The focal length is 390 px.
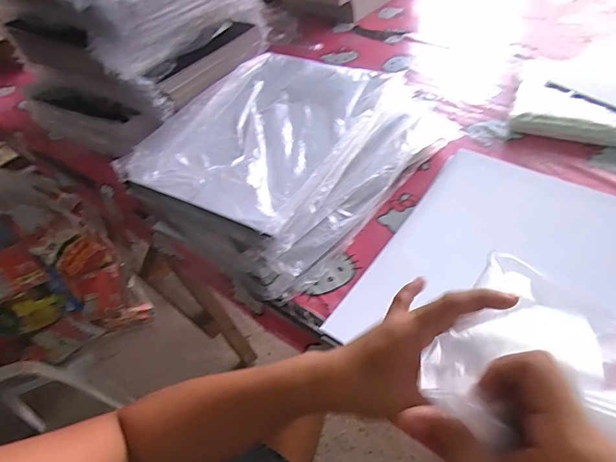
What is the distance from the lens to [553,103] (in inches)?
25.11

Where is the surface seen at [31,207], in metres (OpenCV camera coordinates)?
(-0.758, -0.064, 1.068)

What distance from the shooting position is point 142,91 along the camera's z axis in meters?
0.615

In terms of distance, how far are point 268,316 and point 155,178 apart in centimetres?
25.3

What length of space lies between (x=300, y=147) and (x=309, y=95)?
12.4 cm

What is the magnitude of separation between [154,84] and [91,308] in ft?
2.255

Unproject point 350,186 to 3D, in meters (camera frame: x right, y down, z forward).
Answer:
(0.059, -0.061, 0.541)

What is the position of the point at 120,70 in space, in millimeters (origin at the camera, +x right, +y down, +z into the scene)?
(-289, -248, 603)

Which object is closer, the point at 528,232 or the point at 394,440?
the point at 528,232

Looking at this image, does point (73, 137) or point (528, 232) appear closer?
point (528, 232)

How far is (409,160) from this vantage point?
56.1cm

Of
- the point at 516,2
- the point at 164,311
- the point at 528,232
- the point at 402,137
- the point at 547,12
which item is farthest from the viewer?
the point at 516,2

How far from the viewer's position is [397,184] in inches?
22.89

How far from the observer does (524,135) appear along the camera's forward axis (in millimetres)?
644

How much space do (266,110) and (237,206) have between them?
0.224 metres

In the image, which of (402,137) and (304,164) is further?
(402,137)

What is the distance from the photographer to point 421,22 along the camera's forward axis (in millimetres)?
1799

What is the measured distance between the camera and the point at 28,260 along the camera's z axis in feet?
3.107

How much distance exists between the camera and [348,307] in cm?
45.4

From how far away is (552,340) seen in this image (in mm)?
229

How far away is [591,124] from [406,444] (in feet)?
3.064

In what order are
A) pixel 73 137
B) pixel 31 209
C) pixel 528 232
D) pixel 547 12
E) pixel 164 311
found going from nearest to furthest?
pixel 528 232, pixel 73 137, pixel 547 12, pixel 31 209, pixel 164 311

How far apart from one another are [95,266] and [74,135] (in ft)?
1.356
